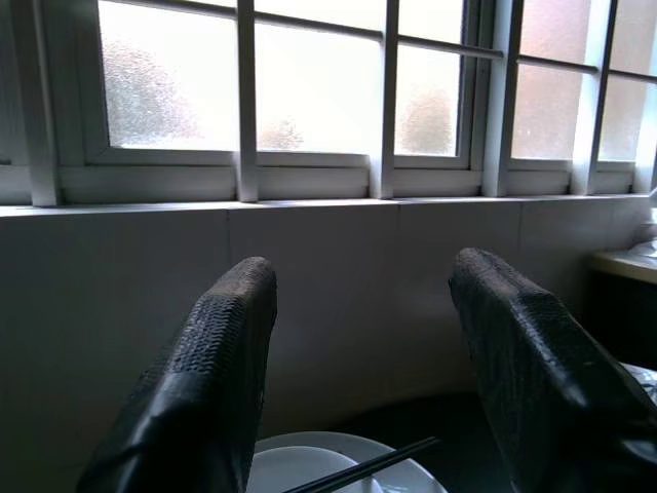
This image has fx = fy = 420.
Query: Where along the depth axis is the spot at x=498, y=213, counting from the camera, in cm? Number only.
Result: 54.2
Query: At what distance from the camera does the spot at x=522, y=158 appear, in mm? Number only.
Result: 654
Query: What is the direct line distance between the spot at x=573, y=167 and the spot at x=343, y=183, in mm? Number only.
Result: 436
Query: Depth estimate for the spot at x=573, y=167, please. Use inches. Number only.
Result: 28.0
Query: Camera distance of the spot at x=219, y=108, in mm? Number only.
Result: 485
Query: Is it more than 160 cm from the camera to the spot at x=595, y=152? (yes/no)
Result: no
